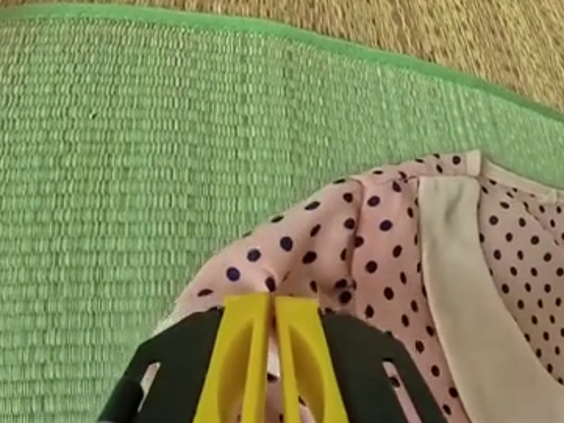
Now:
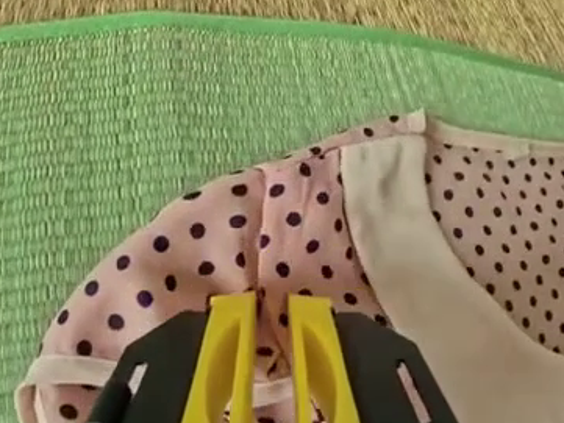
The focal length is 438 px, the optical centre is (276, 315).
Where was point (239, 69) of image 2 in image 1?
[338, 86]
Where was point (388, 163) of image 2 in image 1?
[452, 195]
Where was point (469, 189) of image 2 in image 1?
[508, 224]
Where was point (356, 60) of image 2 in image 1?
[431, 94]
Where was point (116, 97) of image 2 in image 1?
[235, 93]
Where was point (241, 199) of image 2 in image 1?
[349, 205]
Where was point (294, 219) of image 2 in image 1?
[386, 225]
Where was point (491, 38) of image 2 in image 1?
[536, 88]
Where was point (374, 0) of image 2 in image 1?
[445, 41]
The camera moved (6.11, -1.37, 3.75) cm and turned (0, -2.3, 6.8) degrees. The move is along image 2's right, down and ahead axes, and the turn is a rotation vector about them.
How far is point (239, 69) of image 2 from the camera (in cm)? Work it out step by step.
Match in image 1: (338, 86)
Lens distortion: too large to triangulate
Depth ≈ 25.8 cm
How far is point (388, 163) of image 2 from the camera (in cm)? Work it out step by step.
Match in image 1: (452, 195)
Lens distortion: too large to triangulate
Depth ≈ 25.1 cm
